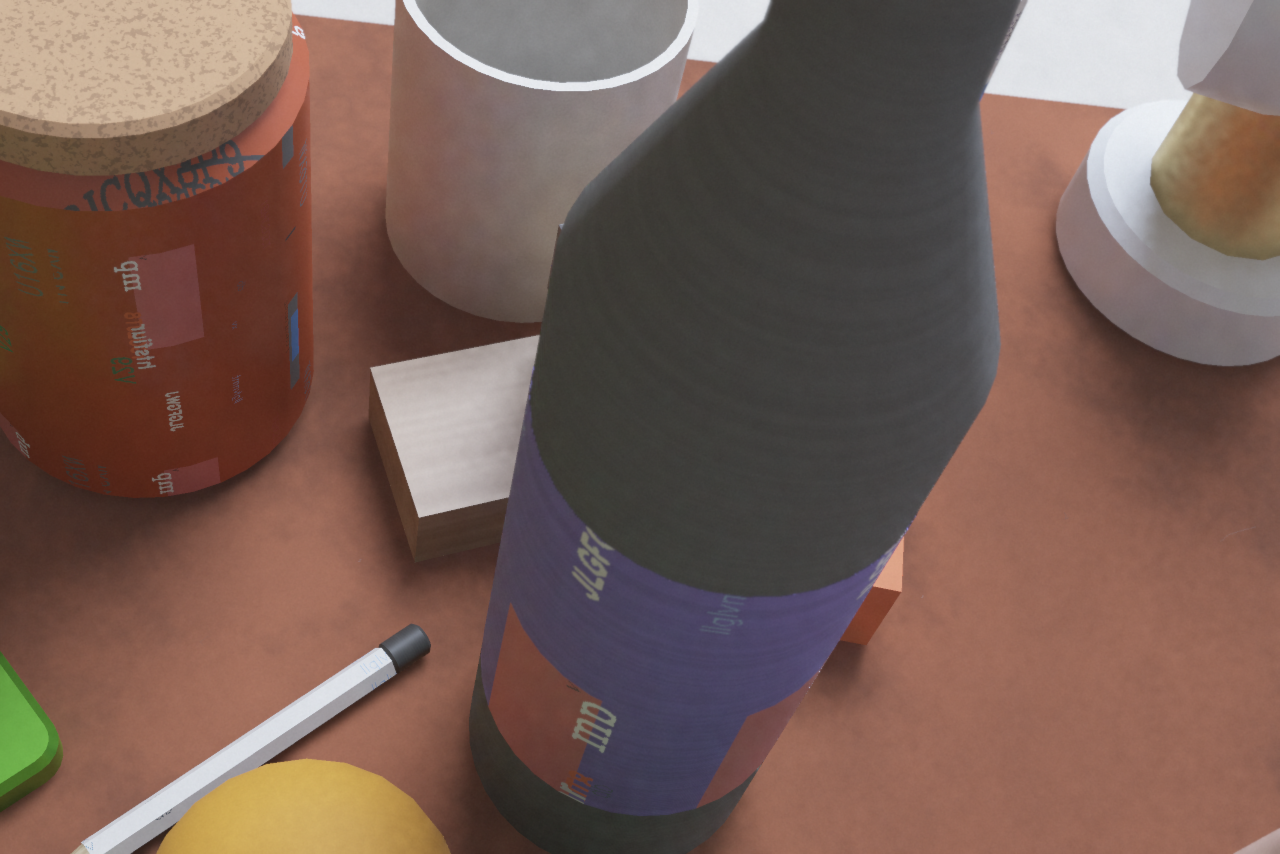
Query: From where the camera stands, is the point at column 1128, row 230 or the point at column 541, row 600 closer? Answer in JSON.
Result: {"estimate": "point at column 541, row 600"}
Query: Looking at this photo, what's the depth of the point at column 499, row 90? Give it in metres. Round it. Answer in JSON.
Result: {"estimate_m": 0.40}
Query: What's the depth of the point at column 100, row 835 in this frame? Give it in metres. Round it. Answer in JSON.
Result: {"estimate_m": 0.37}
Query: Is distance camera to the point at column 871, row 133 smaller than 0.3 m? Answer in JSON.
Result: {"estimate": true}
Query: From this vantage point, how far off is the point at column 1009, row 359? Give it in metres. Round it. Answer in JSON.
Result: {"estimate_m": 0.50}
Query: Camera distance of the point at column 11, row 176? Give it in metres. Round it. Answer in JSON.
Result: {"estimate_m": 0.32}
